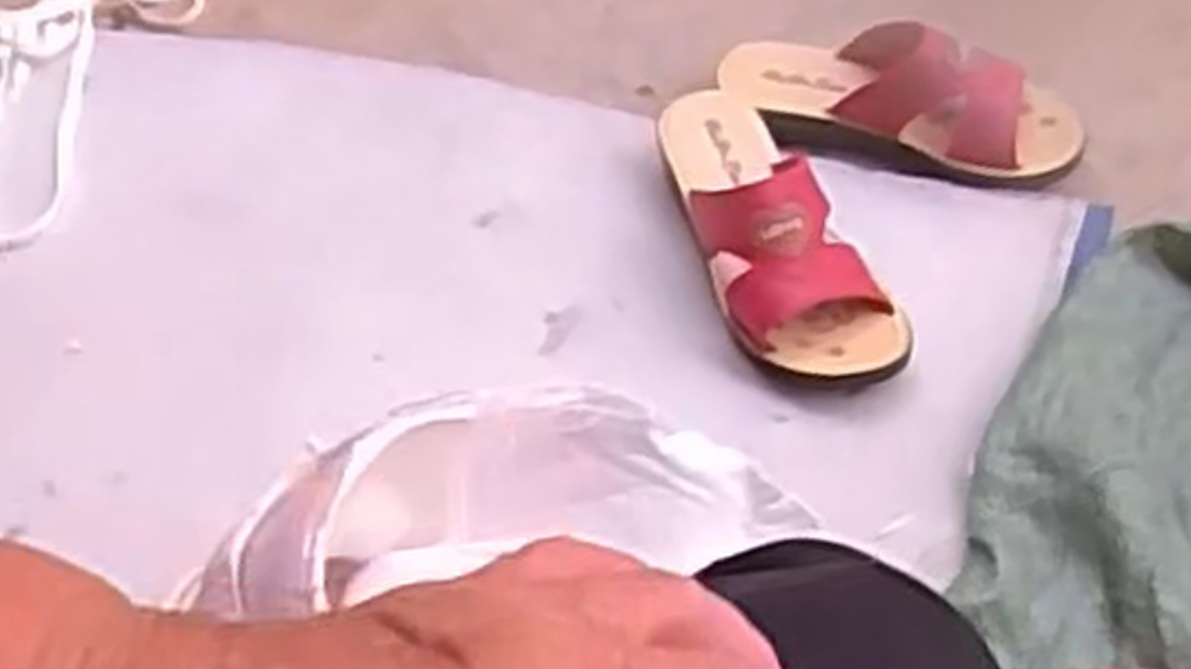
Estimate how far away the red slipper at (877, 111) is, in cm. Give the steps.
Opposite edges: (716, 66), (1083, 148)
Real size across the view ≈ 23.6 cm
Size in pixels = √((1083 - 716)² + (148 - 66)²) = 376 px
Focal length ≈ 1640 px
Depth = focal length · real size / size in pixels = 1640 · 23.6 / 376 = 102.9 cm
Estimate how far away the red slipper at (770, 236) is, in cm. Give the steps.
Opposite edges: (677, 97), (857, 384)
Real size across the view ≈ 19.6 cm
Size in pixels = √((857 - 677)² + (384 - 97)²) = 339 px
Depth = focal length · real size / size in pixels = 1640 · 19.6 / 339 = 94.8 cm
